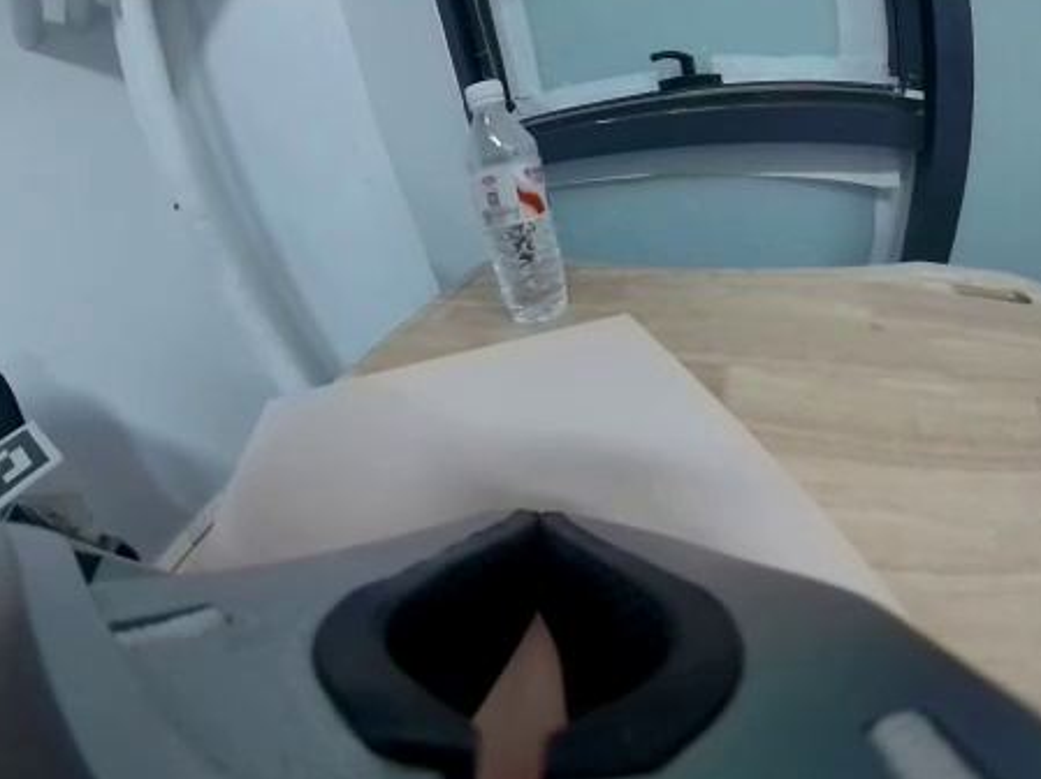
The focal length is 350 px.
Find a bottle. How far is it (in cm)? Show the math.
Location: (518, 235)
Edge pixels: (476, 210), (546, 195)
Size in pixels = √((546 - 476)² + (210 - 195)²) = 72 px
Actual size ≈ 6.3 cm
Distance = focal length · actual size / size in pixels = 350 · 6.3 / 72 = 30.6 cm
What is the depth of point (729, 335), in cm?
28.0
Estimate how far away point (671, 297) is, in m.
0.349
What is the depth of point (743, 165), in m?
0.604
